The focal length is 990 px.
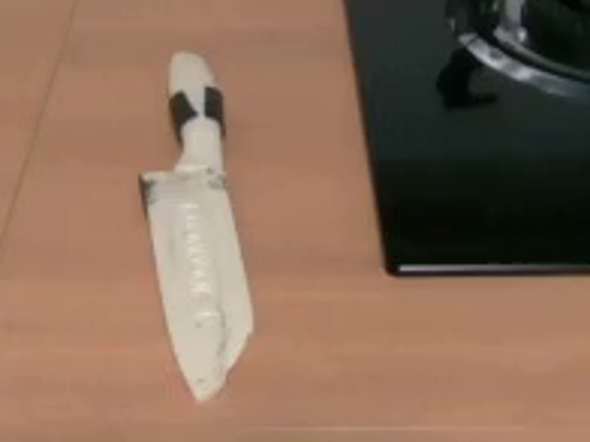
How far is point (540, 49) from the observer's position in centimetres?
61.9

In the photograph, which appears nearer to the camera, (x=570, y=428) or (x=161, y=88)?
(x=570, y=428)

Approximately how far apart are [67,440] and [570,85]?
364mm

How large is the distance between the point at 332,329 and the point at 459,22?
0.945 ft

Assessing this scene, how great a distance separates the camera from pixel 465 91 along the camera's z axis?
1.935 ft

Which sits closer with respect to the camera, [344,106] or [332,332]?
[332,332]

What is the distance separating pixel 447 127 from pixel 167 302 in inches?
8.16

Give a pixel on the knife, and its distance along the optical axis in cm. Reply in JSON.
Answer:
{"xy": [197, 266], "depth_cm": 45.4}

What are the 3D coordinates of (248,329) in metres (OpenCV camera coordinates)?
(-0.021, 0.047, 0.427)

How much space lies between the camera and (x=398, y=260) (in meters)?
0.471

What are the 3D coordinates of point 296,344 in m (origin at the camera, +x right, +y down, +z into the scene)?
(0.000, 0.054, 0.431)

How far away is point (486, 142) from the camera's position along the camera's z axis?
54.9 centimetres

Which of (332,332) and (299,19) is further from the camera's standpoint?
(299,19)

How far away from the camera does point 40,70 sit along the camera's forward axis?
0.613 meters

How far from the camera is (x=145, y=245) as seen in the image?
48.1cm

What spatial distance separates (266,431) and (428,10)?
1.213 ft

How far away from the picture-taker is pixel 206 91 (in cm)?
55.5

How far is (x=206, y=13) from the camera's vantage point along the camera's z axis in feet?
2.222
